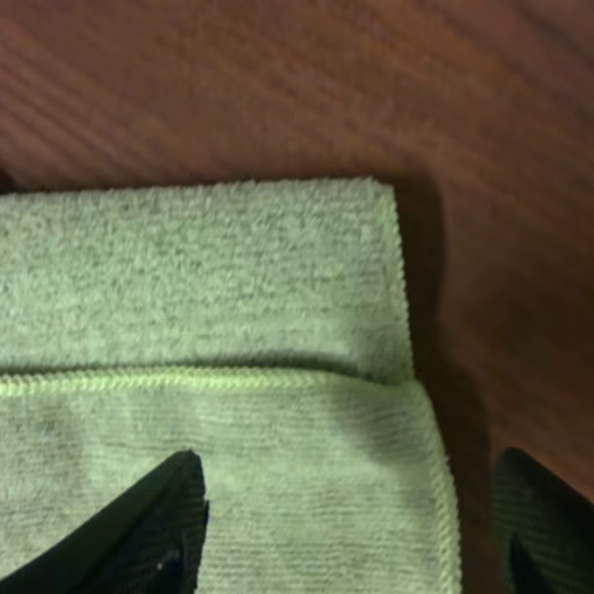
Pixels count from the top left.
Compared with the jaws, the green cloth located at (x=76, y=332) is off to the left.
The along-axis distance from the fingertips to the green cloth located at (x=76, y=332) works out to 0.06 m.
